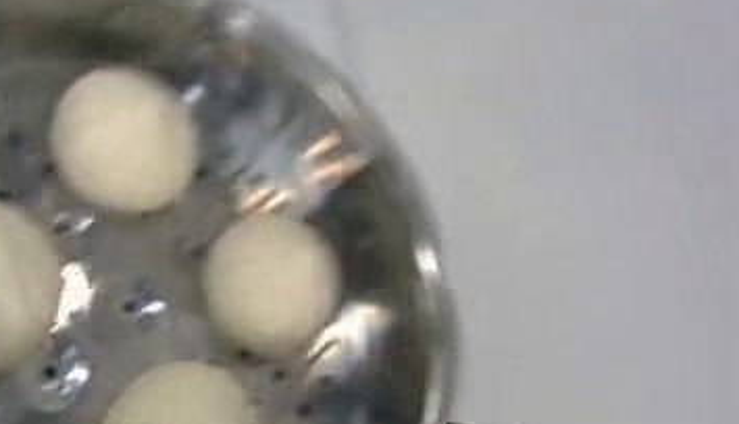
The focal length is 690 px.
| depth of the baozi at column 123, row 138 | 32.5 centimetres |
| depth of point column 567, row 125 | 54.8 centimetres |
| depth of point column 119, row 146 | 32.4 centimetres |
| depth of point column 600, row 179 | 52.4 centimetres |
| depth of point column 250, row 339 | 34.4 centimetres |
